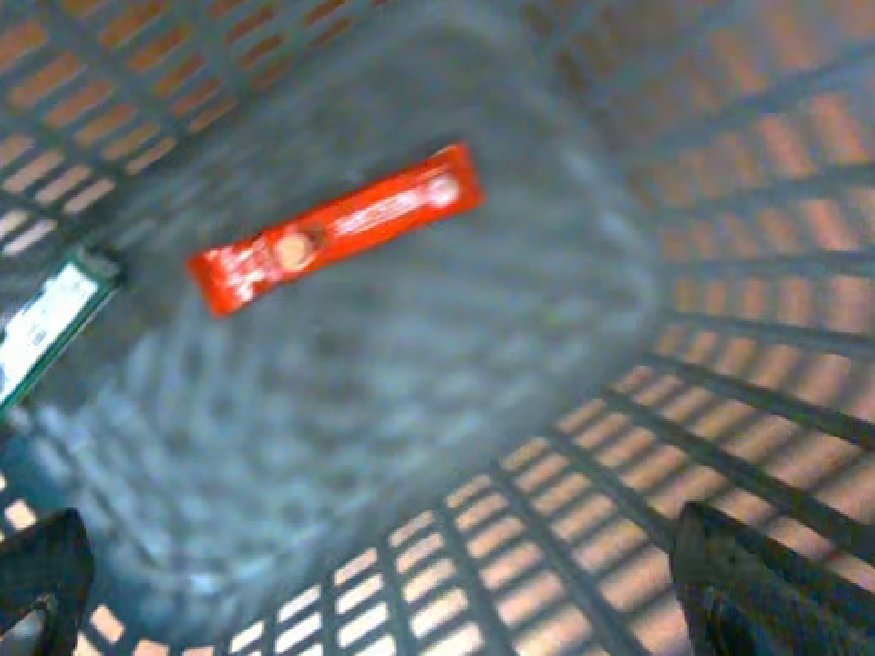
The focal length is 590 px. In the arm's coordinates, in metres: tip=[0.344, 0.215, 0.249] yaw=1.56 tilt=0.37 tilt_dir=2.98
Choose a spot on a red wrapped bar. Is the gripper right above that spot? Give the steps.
Red wrapped bar: at (339, 226)
Where the gripper would land: (359, 353)
Gap right in the image: about -0.011 m
Gap up in the image: about 0.068 m
Image right, in the arm's axes = (cos(yaw), sin(yaw)) = (cos(1.56), sin(1.56)) = (0.011, 1.000)
Image up, in the arm's axes = (-sin(yaw), cos(yaw)) = (-1.000, 0.011)
Move = gap right * image right + gap up * image up = -0.011 * (0.011, 1.000) + 0.068 * (-1.000, 0.011) = (-0.068, -0.010) m
New position = tip + move = (0.344, 0.215) + (-0.068, -0.010) = (0.276, 0.205) m
Length of the move = sqrt((-0.068)^2 + (-0.010)^2) = 0.069 m
Lined up (within 0.02 m)? 0.069 >= 0.02, so no
